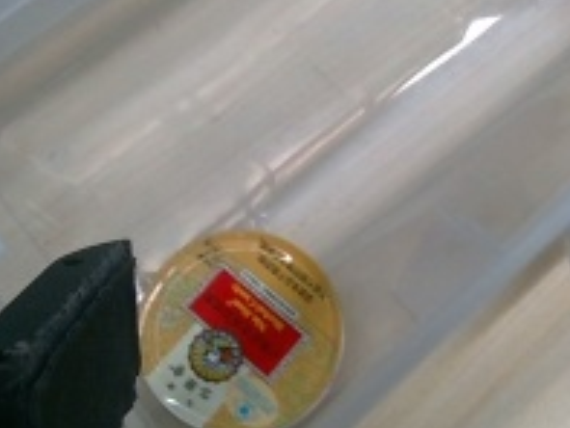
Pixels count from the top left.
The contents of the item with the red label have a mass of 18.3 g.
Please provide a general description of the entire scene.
A gold tin with a red label and printed writing rests on clear, glossy plastic, through which a pale surface can be seen. A dark gripper finger extends into view from the lower left. Light reflects off the plastic in bright streaks.

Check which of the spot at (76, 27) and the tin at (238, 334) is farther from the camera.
The spot at (76, 27).

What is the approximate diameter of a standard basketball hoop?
A standard basketball hoop has an inner diameter of approximately 45 centimetres, or 18 inches.

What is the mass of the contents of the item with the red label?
18.3 g

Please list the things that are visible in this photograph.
The photograph shows a gold tin with a printed lid, a transparent plastic surface that appears to belong to a container, and part of a dark gripper finger.

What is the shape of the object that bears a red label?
The object that bears a red label is round.

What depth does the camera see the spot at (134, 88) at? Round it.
0.27 metres.

